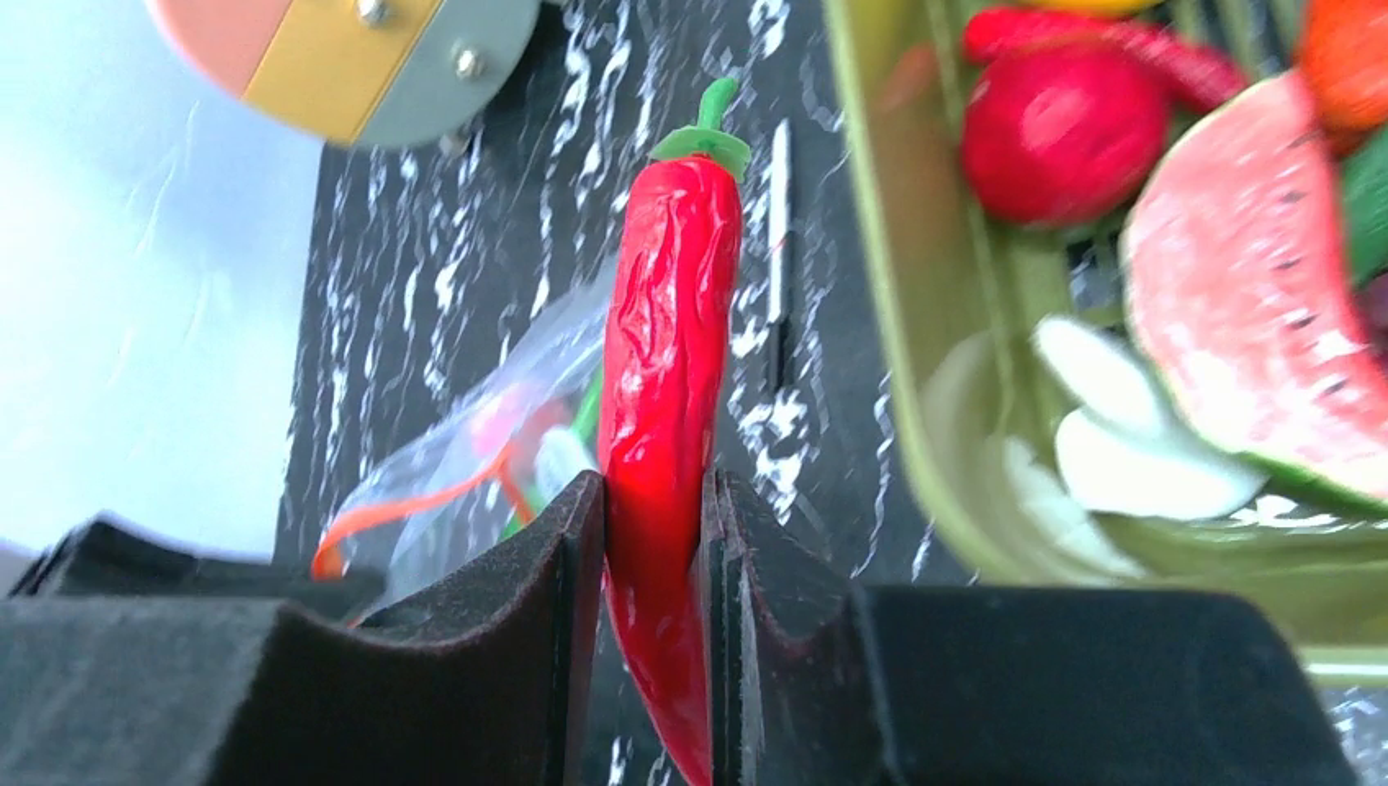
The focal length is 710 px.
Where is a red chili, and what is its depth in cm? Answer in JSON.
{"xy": [681, 233], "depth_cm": 13.7}
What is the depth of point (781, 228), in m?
0.423
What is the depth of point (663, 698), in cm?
14.5
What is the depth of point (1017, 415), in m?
0.297
